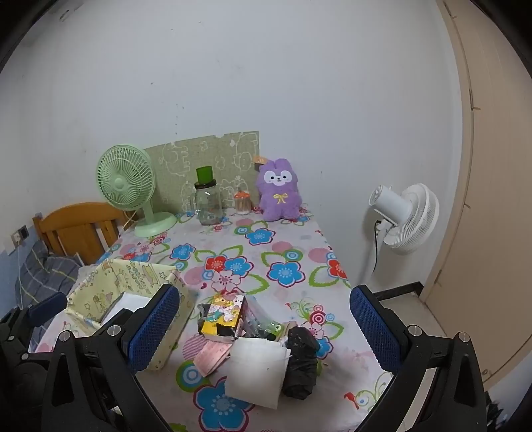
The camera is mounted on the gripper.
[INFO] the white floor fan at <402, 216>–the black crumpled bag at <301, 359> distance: 64 cm
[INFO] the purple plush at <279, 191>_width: 13 cm
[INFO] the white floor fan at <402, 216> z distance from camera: 62 cm
